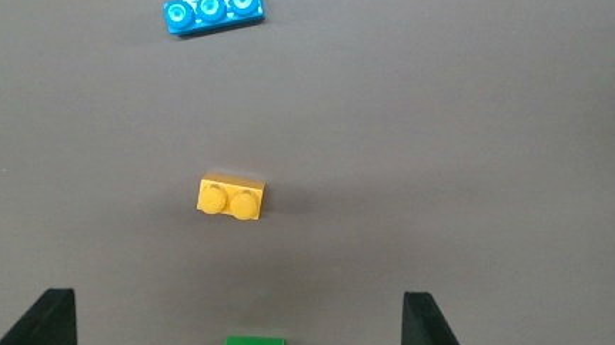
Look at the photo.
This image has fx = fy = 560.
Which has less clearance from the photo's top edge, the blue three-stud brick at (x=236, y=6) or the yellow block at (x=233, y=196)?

the blue three-stud brick

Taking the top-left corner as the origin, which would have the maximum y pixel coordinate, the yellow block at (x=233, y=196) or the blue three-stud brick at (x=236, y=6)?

the yellow block

